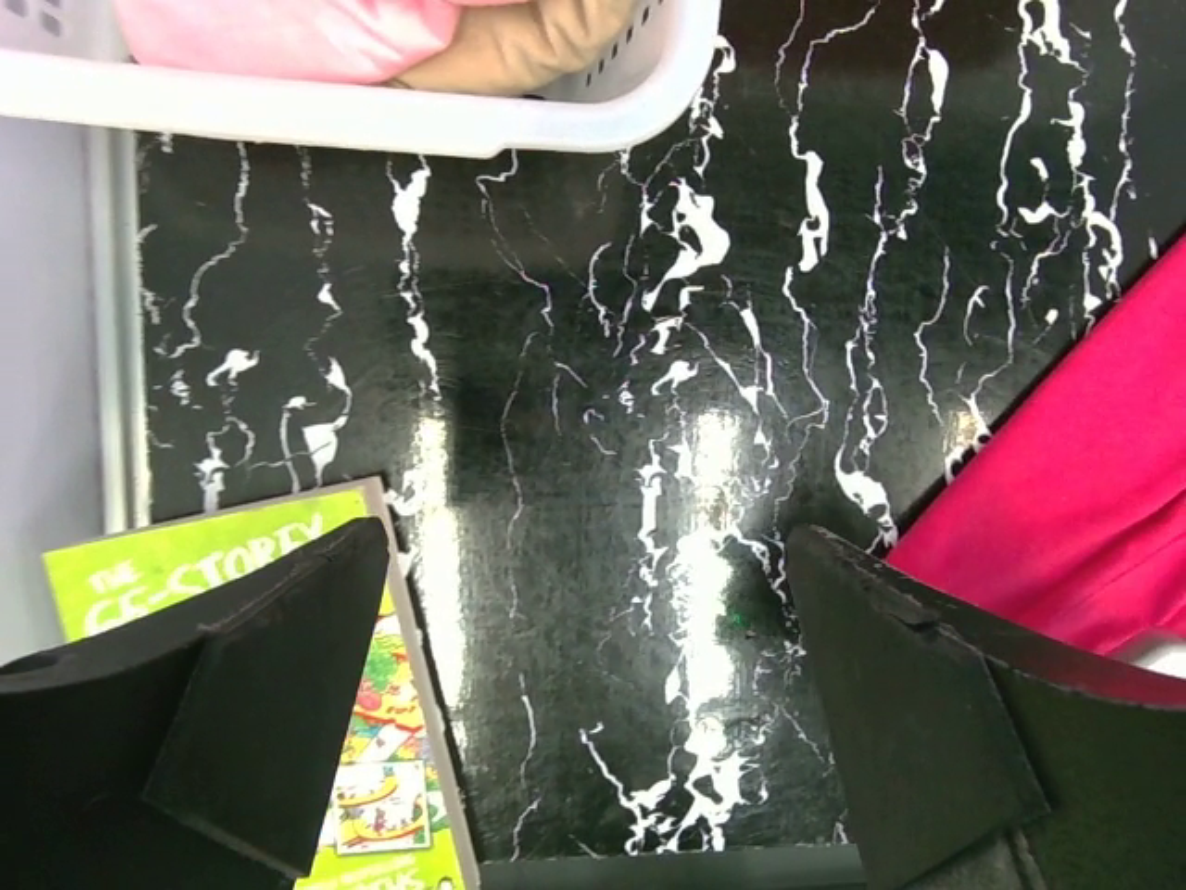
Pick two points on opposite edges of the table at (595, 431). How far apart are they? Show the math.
Physical size ≈ 38.4 cm
Edges: (148, 448), (1002, 416)
Size in pixels = √((1002 - 148)² + (448 - 416)²) = 855 px
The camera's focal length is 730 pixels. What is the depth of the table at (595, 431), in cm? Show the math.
Depth = focal length × physical size / size in pixels = 730 × 38.4 / 855 = 32.8 cm
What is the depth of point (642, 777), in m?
0.34
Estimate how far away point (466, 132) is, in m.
0.20
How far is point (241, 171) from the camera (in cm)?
29.8
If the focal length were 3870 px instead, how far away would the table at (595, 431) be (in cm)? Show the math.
Depth = focal length × physical size / size in pixels = 3870 × 38.4 / 855 = 173.8 cm
